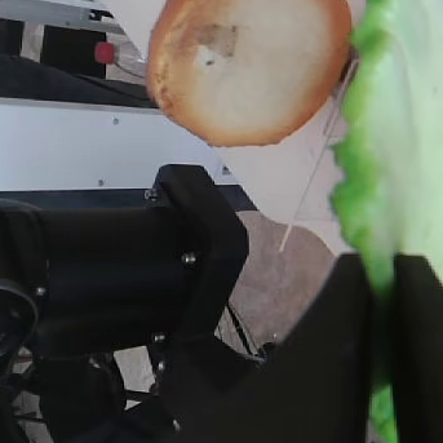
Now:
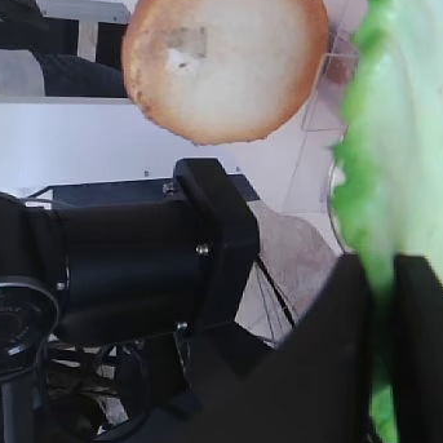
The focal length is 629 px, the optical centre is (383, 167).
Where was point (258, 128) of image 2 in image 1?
[272, 132]
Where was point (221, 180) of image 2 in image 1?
[209, 189]
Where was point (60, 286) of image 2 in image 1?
[40, 290]
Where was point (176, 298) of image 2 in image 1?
[156, 309]
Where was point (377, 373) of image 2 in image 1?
on the gripper
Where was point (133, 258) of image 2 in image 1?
[116, 265]
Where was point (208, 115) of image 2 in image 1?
[227, 116]
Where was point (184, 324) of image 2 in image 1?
[161, 337]
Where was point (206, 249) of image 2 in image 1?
[192, 259]
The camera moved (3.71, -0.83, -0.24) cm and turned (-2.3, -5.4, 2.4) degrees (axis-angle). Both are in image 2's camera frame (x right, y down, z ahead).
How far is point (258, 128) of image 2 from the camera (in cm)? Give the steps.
Match in image 1: (272, 132)
Lens distortion: small
Without the rotation = (272, 132) rotated by (2.3, 5.4, -2.4) degrees = (330, 111)
Parallax in x = 330 − 258 = 72 px
Pixels from centre = 330 − 383 = -53 px
Depth = (focal length × move right − pixels from centre × move ahead) ÷ parallax = (629 × 3.71 − (-53) × (-0.24)) ÷ 72 = (2333.59 − 12.72) ÷ 72 = 2320.87 ÷ 72 = 32.2 cm
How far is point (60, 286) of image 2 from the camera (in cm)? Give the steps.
Match in image 1: (40, 290)
Lens distortion: small
Without the rotation = (40, 290) rotated by (2.3, 5.4, -2.4) degrees = (120, 271)
Parallax in x = 120 − 60 = 60 px
Pixels from centre = 120 − 383 = -263 px
Depth = (focal length × move right − pixels from centre × move ahead) ÷ parallax = (629 × 3.71 − (-263) × (-0.24)) ÷ 60 = (2333.59 − 63.12) ÷ 60 = 2270.47 ÷ 60 = 37.8 cm
